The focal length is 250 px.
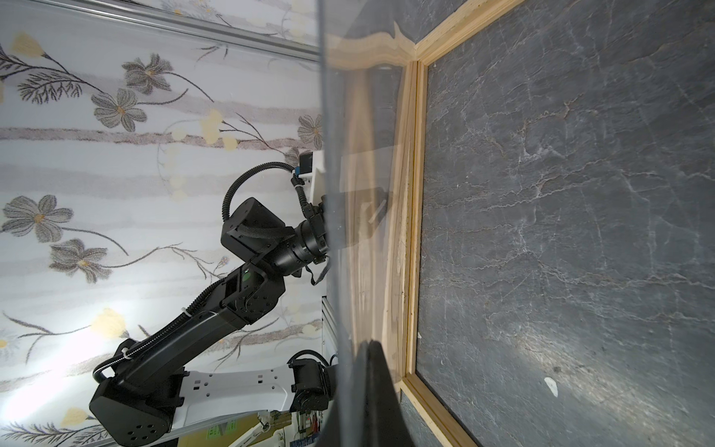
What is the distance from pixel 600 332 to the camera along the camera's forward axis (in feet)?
0.550

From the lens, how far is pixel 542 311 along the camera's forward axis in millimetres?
202

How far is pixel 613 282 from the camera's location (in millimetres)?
161

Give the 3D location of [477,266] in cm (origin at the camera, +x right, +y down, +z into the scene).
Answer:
(11.5, 5.0, 25.9)

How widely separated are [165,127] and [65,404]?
70.1cm

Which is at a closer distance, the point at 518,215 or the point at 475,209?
the point at 518,215

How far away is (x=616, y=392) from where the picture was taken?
16.1 cm

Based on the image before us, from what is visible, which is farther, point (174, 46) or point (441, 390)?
point (174, 46)

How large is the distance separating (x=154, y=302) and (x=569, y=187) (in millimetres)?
923

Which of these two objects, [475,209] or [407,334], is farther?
[407,334]

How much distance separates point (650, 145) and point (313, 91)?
793mm

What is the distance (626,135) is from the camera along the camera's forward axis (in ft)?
0.503

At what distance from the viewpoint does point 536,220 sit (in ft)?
0.669

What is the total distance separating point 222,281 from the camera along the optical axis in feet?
1.345

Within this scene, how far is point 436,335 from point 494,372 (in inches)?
3.35

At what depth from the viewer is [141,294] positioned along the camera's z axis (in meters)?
0.680

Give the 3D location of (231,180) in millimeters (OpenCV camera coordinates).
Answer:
(-392, -91, 733)
